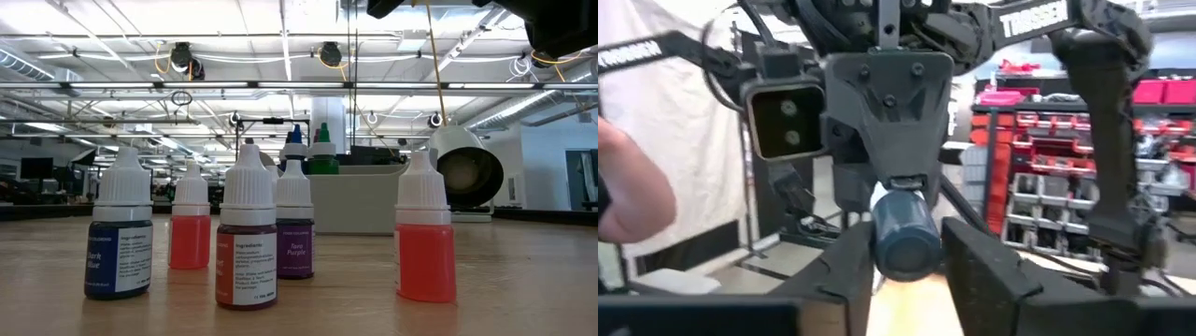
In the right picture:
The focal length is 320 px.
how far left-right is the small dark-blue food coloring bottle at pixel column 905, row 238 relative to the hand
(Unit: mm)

3 mm left

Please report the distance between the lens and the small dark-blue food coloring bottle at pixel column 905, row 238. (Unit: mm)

About 95 mm

